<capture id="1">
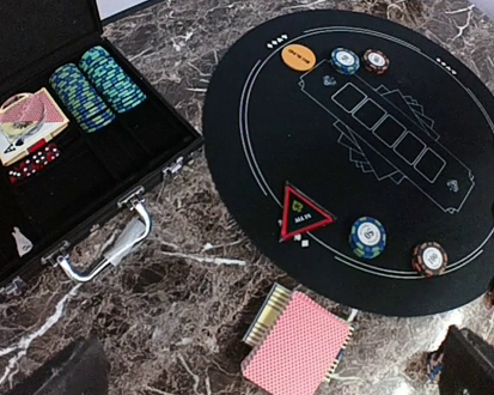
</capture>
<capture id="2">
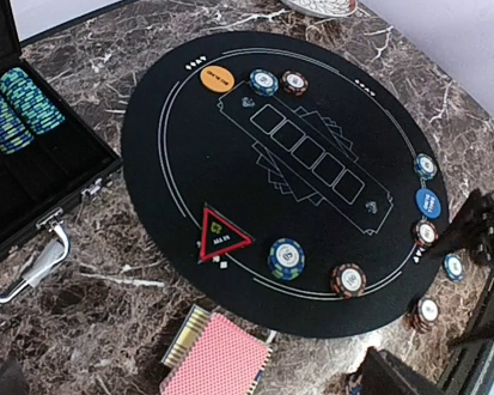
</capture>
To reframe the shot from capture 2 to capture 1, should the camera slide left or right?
Left

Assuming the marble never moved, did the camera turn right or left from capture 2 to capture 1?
Left

